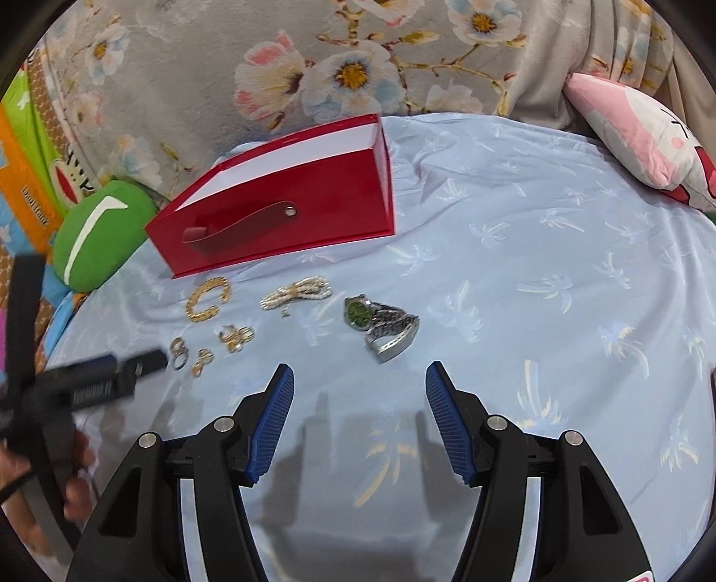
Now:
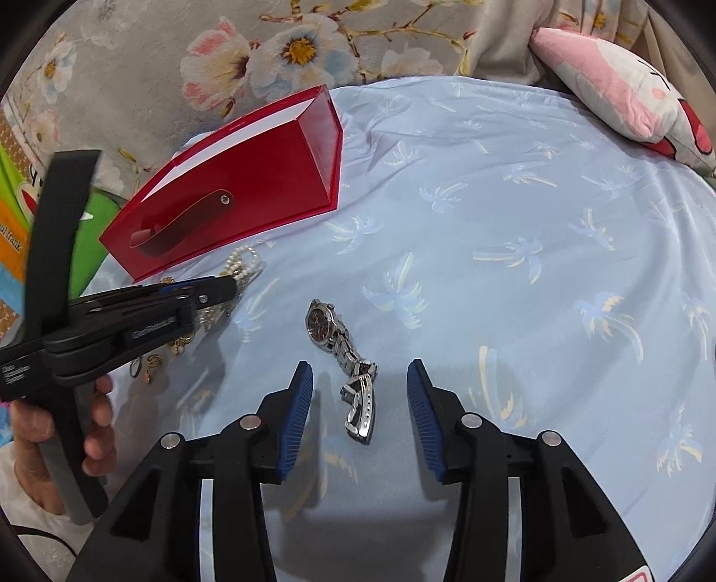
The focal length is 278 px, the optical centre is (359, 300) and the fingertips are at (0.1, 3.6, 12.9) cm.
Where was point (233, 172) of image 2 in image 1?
[300, 186]
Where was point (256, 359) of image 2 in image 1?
[323, 362]
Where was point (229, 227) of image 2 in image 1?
[287, 238]
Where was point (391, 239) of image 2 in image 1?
[447, 267]
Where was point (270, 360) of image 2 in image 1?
[340, 363]
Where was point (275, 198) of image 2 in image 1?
[339, 217]
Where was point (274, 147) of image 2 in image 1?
[346, 170]
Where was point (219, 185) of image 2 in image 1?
[284, 196]
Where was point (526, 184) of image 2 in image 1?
[558, 228]
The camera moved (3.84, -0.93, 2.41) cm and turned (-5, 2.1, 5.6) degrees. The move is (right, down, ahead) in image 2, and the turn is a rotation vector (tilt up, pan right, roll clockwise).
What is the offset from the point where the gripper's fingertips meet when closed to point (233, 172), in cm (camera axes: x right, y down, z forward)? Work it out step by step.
Same point in image 1: (300, 186)
Lens distortion: too large to triangulate
Depth by eye ≈ 21.0 cm
Right of the camera ≈ -11.3 cm
Down from the camera ≈ -11.5 cm
Offset = (right, down, depth) - fingertips = (-11.3, -11.5, 21.0) - (0.1, 3.6, 12.9) = (-11.4, -15.1, 8.1) cm
If I closed now, would that point be between the fingertips? no
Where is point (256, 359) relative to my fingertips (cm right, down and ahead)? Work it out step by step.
Same point in image 1: (323, 362)
Lens distortion: too large to triangulate
Depth by eye ≈ 16.4 cm
Right of the camera ≈ -6.5 cm
Down from the camera ≈ 3.7 cm
Offset = (right, down, depth) - fingertips = (-6.5, 3.7, 16.4) - (0.1, 3.6, 12.9) = (-6.6, 0.1, 3.5) cm
If I closed now, would that point be between the fingertips? no
